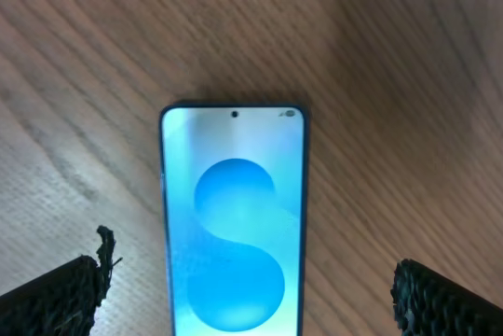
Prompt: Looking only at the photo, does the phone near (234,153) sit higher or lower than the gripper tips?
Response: higher

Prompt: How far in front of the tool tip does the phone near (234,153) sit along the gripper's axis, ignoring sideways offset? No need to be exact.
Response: about 7 centimeters

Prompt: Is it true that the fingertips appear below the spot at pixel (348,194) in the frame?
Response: yes

